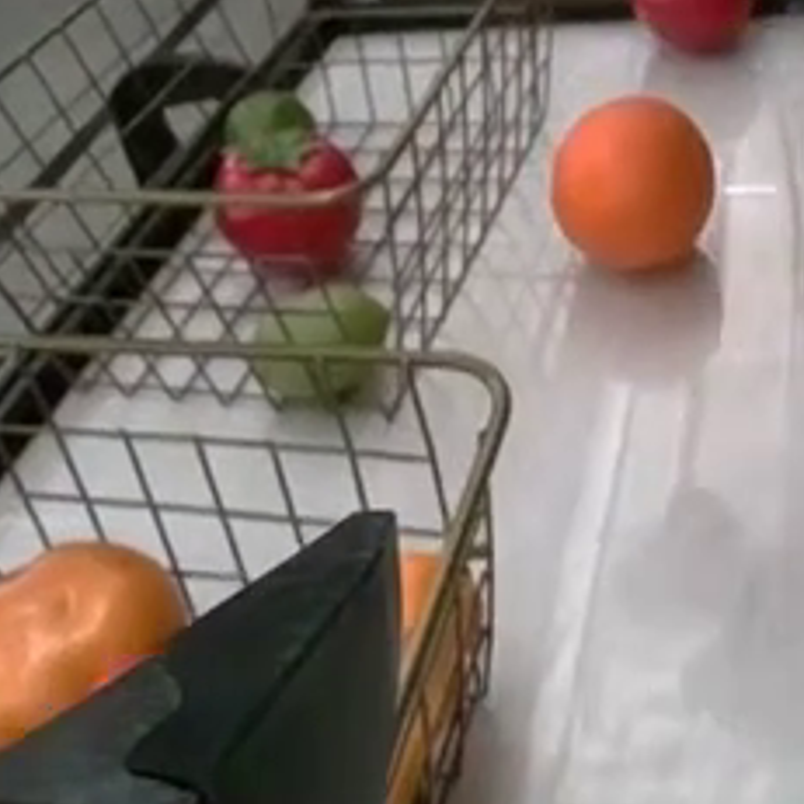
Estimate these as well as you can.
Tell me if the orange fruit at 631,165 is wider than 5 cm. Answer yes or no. Yes.
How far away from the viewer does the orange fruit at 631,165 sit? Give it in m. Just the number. 0.471
